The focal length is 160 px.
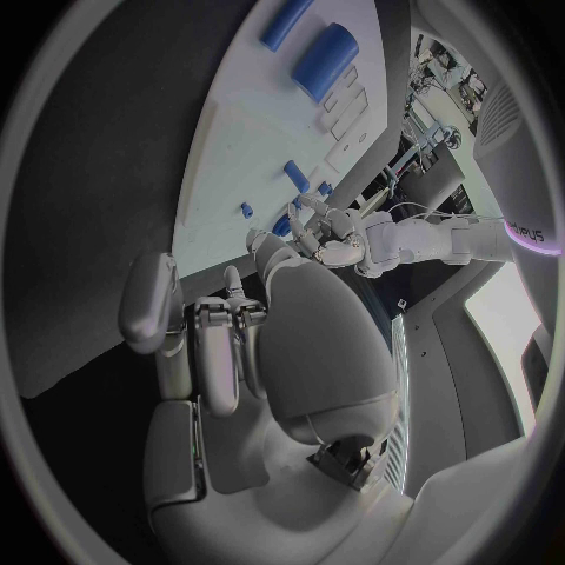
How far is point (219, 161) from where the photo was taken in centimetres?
11.8

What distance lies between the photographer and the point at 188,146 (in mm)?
106

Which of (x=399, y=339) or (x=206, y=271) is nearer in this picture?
(x=206, y=271)

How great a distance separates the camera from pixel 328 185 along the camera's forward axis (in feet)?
1.093

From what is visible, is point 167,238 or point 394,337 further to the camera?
point 394,337

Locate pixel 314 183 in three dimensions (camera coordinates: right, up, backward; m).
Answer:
(0.073, 0.159, -0.289)

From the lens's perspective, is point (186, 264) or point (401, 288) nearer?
point (186, 264)

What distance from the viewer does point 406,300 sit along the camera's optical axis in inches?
92.87

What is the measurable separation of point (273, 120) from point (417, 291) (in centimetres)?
326.4

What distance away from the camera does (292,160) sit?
0.592 ft

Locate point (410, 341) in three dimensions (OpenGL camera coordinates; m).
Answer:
(2.207, -0.803, -2.040)

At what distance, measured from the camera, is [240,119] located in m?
0.100

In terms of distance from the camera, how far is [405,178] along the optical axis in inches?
43.66

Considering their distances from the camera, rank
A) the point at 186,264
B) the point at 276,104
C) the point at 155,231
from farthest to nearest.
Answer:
the point at 186,264 → the point at 155,231 → the point at 276,104

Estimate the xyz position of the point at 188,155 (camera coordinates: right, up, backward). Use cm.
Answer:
(-7.8, 8.8, -10.8)

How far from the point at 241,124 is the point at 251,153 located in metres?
0.032

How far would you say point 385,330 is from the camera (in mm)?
2296

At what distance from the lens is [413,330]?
2.083 meters

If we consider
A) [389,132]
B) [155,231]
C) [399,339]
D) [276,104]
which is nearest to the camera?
[276,104]

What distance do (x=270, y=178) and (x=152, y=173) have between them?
135 mm

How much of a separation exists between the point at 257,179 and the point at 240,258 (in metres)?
0.198

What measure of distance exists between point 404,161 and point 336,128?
139.2 centimetres

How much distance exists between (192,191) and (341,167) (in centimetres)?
32.4
